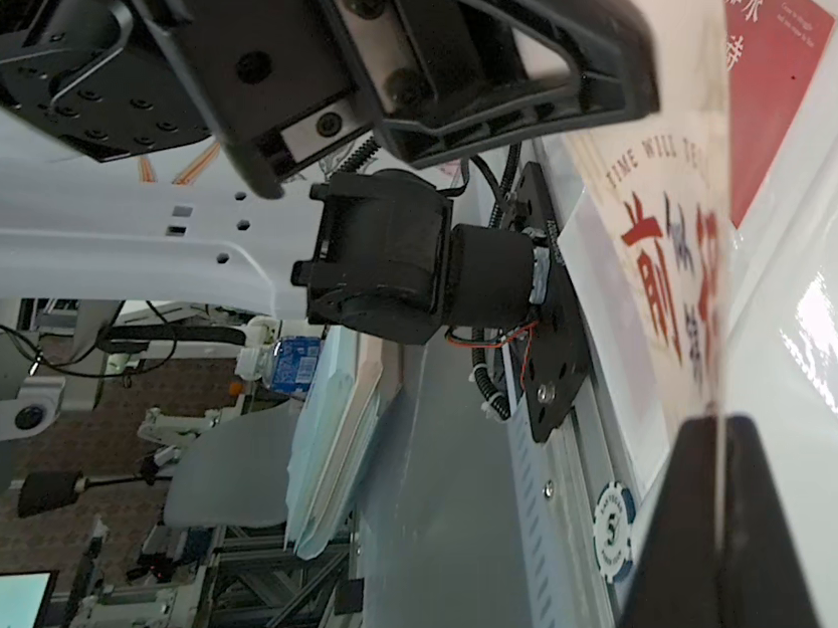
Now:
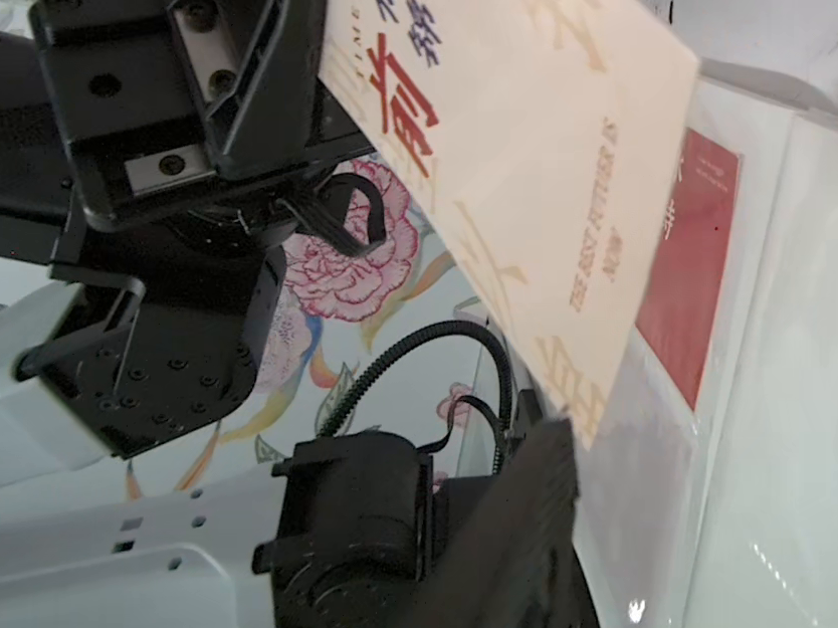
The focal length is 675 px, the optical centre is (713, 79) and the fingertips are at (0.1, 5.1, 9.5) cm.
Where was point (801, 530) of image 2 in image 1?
out of view
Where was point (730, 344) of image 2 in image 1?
[794, 185]
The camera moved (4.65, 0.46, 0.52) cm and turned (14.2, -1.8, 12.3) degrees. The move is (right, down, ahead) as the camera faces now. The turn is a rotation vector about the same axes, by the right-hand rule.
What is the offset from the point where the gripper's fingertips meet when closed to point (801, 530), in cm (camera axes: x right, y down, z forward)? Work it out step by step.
Same point in image 1: out of view, so can't triangulate
Depth by eye: about 19.5 cm
Right of the camera: about 2.6 cm
Down from the camera: about 12.2 cm
From the fingertips = (right, down, depth) - fingertips = (2.6, 12.2, 19.5) - (0.1, 5.1, 9.5) = (2.5, 7.1, 10.0) cm
If I closed now, would that point be between the fingertips? no
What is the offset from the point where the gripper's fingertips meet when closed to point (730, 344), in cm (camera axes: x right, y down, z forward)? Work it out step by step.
Same point in image 1: (794, 185)
Lens distortion: small
Corrected for the turn = (794, 185) rotated by (-14.2, 1.8, -12.3) degrees = (863, 342)
Shift in x = 863 - 730 = 133 px
Pixels from centre = 863 - 713 = 150 px
Depth = (focal length * move right - pixels from centre * move ahead) / shift = (675 * 4.65 - 150 * 0.52) / 133 = (3138.75 - 78) / 133 = 3060.75 / 133 = 23.0 cm
Right of the camera: about 0.6 cm
Down from the camera: about 8.4 cm
From the fingertips = (right, down, depth) - fingertips = (0.6, 8.4, 23.0) - (0.1, 5.1, 9.5) = (0.5, 3.3, 13.5) cm
If I closed now, would that point be between the fingertips? no
